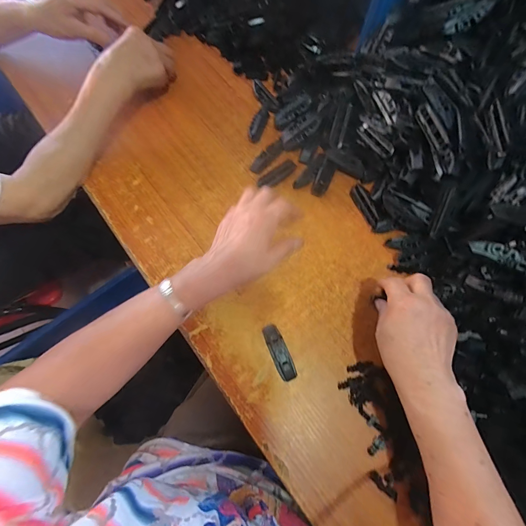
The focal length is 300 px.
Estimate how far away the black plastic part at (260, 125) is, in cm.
50.2
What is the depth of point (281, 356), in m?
0.372
